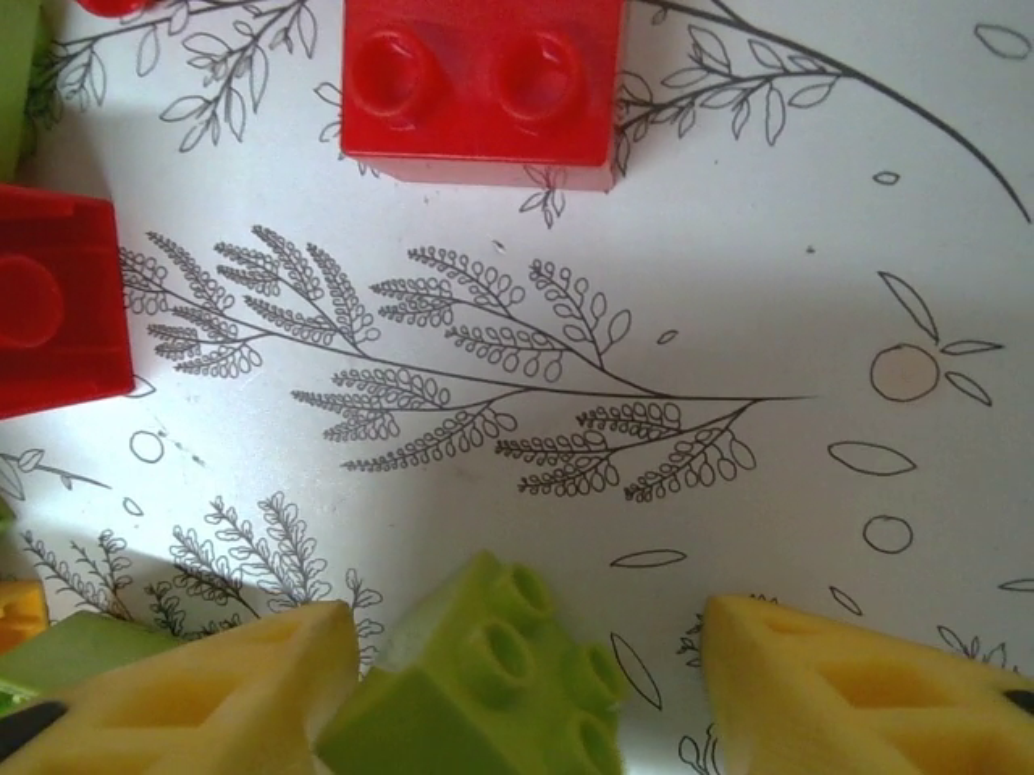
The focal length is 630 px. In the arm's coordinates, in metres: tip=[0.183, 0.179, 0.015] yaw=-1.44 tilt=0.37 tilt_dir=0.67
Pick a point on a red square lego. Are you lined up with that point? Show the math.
Red square lego: at (464, 89)
Going straight down, the gripper lands at: (529, 627)
Offset right in the picture ≈ -0.003 m
Offset up in the picture ≈ 0.071 m
Picture right, in the arm's axes = (cos(yaw), sin(yaw)) = (cos(-1.44), sin(-1.44)) = (0.130, -0.991)
Picture up, in the arm's axes = (-sin(yaw), cos(yaw)) = (0.991, 0.130)
Move = offset right × picture right + offset up × picture up = -0.003 × (0.130, -0.991) + 0.071 × (0.991, 0.130) = (0.070, 0.012) m
Goal = tip + move = (0.183, 0.179) + (0.070, 0.012) = (0.253, 0.191) m
Length of the move = √(0.070² + 0.012²) = 0.071 m
Lined up (within 0.02 m)? 0.071 ≥ 0.02, so no
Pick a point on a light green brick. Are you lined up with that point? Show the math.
Light green brick: at (479, 687)
Going straight down, the gripper lands at: (529, 627)
Offset right in the picture ≈ -0.001 m
Offset up in the picture ≈ 0.004 m
Picture right, in the arm's axes = (cos(yaw), sin(yaw)) = (cos(-1.44), sin(-1.44)) = (0.130, -0.991)
Picture up, in the arm's axes = (-sin(yaw), cos(yaw)) = (0.991, 0.130)
Move = offset right × picture right + offset up × picture up = -0.001 × (0.130, -0.991) + 0.004 × (0.991, 0.130) = (0.004, 0.002) m
Goal = tip + move = (0.183, 0.179) + (0.004, 0.002) = (0.187, 0.181) m
Length of the move = √(0.004² + 0.002²) = 0.004 m
Lined up (within 0.02 m)? 0.004 < 0.02, so yes
